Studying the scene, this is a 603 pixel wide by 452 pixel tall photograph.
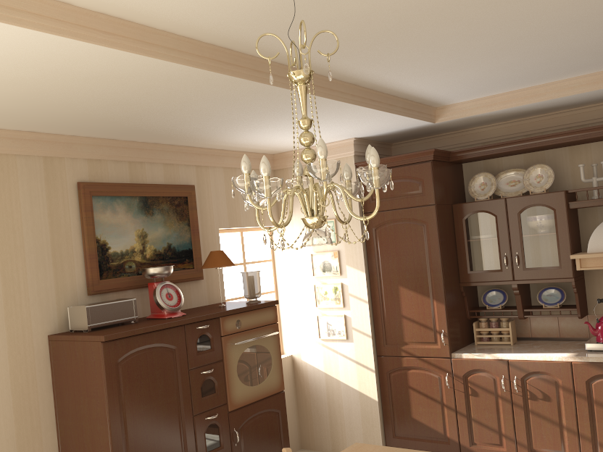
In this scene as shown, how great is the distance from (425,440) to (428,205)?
5.73ft

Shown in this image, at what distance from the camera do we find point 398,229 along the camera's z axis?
487cm

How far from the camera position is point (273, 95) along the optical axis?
332cm

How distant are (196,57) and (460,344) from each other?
123 inches

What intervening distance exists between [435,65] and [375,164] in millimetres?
1757

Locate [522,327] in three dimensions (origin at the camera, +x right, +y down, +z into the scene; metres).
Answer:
(1.68, 0.77, 4.95)

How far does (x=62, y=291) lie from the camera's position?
3679 mm

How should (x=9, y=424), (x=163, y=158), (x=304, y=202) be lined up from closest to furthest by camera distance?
1. (x=304, y=202)
2. (x=9, y=424)
3. (x=163, y=158)

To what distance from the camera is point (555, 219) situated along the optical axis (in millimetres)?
4512

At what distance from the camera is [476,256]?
4843mm

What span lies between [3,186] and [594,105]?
3.89m

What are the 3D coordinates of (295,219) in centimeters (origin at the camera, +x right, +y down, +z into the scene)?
(-5, -6, 536)

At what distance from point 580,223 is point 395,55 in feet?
7.58

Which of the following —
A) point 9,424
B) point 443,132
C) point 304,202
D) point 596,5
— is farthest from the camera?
point 443,132

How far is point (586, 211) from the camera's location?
4681 mm

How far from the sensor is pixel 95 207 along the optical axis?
390 centimetres

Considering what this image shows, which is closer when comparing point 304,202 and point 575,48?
point 304,202

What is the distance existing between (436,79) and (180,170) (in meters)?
1.87

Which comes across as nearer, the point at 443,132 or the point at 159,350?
the point at 159,350

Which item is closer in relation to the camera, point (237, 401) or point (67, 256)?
point (67, 256)

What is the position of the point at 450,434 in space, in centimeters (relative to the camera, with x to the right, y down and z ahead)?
(108, 151, 467)

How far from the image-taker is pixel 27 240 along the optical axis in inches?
139

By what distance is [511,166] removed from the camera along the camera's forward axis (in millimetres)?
4973
